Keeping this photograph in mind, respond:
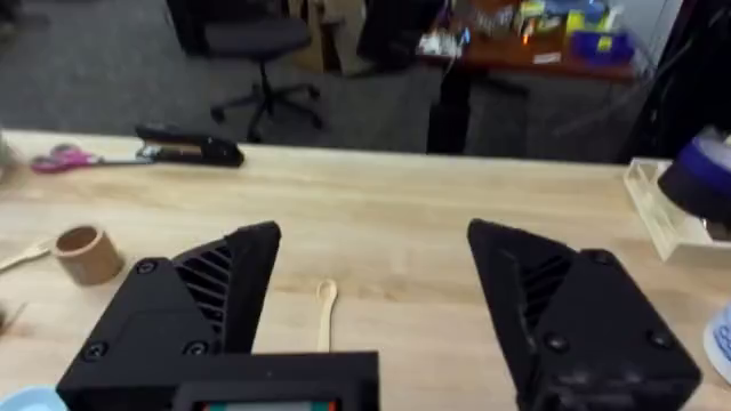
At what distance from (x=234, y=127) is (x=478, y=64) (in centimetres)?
160.8

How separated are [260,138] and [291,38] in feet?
1.927

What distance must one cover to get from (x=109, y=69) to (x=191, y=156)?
303.7 cm

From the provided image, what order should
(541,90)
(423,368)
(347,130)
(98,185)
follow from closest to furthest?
(423,368)
(98,185)
(347,130)
(541,90)

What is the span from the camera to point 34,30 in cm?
373.1

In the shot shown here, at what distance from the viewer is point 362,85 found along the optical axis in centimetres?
290.1

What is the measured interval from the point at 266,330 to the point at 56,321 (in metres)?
0.247

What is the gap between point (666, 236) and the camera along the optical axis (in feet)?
1.839

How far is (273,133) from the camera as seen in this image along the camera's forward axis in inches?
94.99

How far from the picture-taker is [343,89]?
285.2 cm

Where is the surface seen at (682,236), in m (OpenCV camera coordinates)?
(0.424, 0.051, 0.566)

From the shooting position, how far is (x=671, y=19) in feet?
7.028

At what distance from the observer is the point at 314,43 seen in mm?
2933

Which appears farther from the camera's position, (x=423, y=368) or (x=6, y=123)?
(x=6, y=123)

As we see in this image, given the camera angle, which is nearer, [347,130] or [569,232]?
[569,232]

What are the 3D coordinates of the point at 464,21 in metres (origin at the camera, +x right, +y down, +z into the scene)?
(0.319, -0.608, 1.419)

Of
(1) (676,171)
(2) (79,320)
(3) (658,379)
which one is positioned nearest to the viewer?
(3) (658,379)

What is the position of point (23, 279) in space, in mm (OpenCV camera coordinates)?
(-441, 101, 531)

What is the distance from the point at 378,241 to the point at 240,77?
2755mm

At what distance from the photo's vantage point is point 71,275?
51.1 centimetres

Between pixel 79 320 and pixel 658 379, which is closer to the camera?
pixel 658 379

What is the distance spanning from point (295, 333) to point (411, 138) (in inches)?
78.66

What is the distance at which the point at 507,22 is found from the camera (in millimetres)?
1495
